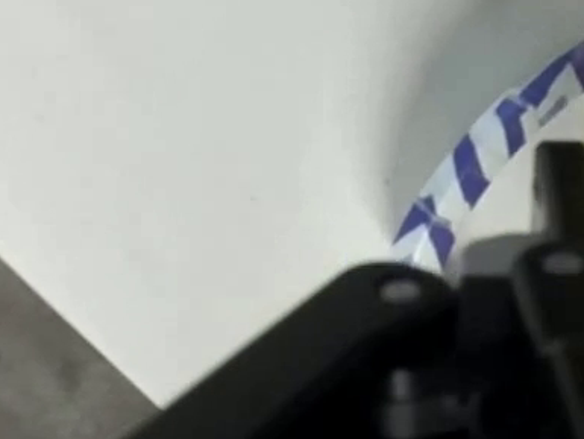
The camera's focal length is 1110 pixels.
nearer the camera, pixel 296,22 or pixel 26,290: Pixel 296,22.
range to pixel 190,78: 23.7 cm.
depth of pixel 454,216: 23.2 cm.
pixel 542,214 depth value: 14.3 cm.
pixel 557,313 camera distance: 11.6 cm.
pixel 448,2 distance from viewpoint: 24.3 cm.
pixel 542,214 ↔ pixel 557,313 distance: 2.9 cm.
